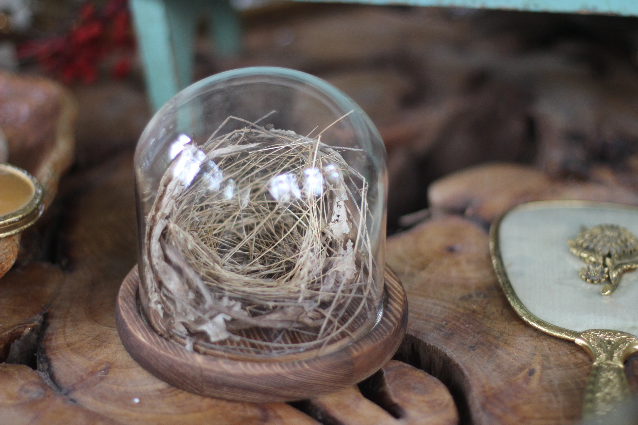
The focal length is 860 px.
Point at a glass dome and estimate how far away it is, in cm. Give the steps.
Position in the image: (262, 215)
Edge pixels: (257, 67), (265, 353)
Apparent size = √((265 − 257)² + (353 − 67)²) = 286 px
Physical size ≈ 13.3 cm
Depth = focal length × physical size ÷ apparent size = 860 × 13.3 ÷ 286 = 40.0 cm
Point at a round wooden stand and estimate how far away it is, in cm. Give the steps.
Position in the image: (261, 373)
Edge pixels: (131, 355), (391, 355)
Apparent size = 391 − 131 = 260 px
Physical size ≈ 10.8 cm
Depth = focal length × physical size ÷ apparent size = 860 × 10.8 ÷ 260 = 35.7 cm
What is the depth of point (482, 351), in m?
0.388
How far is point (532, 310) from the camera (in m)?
0.404
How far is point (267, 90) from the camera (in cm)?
42.4
